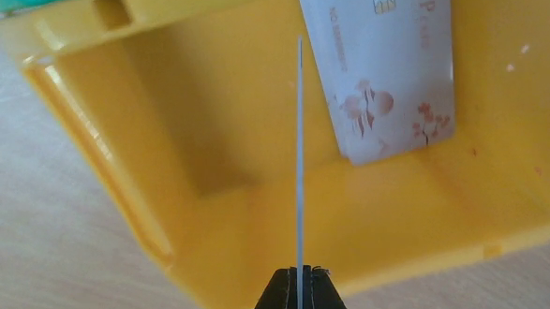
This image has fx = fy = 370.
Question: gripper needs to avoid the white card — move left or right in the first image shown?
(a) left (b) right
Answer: (a)

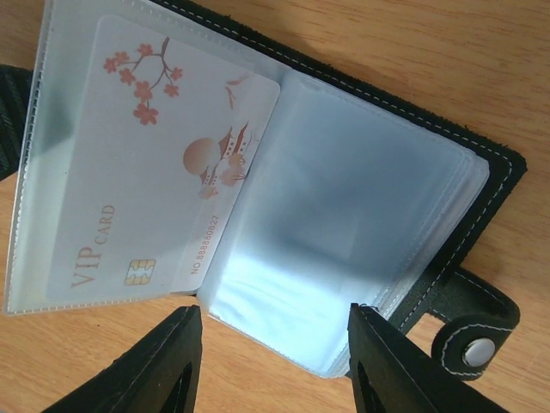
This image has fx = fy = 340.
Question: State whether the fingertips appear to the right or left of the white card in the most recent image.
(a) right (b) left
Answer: (a)

